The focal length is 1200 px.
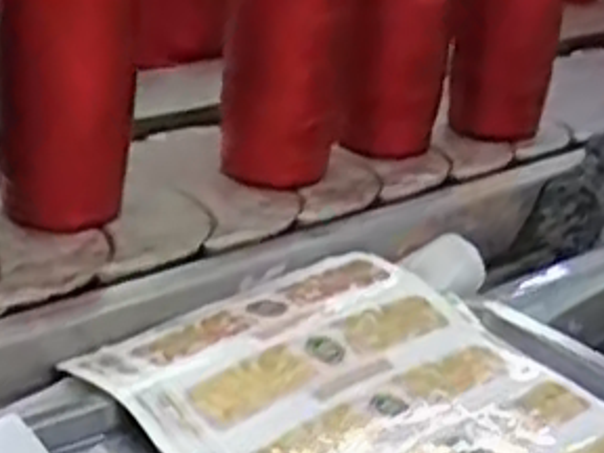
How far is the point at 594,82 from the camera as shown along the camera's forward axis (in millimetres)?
1268

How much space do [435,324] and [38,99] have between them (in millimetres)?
273

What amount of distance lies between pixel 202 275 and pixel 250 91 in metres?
0.188

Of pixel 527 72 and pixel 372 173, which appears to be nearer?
pixel 372 173

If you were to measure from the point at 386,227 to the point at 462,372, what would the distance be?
167mm

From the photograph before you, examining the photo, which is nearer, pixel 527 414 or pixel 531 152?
pixel 527 414

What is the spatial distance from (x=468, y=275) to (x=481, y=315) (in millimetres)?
76

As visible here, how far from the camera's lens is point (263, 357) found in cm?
63.8

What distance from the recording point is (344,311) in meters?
0.691

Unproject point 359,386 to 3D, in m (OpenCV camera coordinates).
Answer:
(0.031, 0.085, 0.639)

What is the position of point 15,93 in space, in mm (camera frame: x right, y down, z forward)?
(-173, -81, 730)

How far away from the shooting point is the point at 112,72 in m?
0.718

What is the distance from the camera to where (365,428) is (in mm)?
607

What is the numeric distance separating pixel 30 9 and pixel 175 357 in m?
0.228

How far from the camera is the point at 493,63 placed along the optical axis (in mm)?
1049

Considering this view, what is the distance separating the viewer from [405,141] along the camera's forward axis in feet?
3.200

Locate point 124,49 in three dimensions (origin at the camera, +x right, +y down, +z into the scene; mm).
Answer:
(-105, -105, 712)

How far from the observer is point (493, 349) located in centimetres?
70.3

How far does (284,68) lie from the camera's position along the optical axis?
0.842 metres

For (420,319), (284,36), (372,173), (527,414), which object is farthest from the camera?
(372,173)

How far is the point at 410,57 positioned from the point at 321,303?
0.964ft

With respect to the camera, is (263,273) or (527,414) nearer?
(527,414)

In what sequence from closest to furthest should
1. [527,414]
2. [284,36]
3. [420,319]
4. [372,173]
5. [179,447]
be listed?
[179,447] → [527,414] → [420,319] → [284,36] → [372,173]
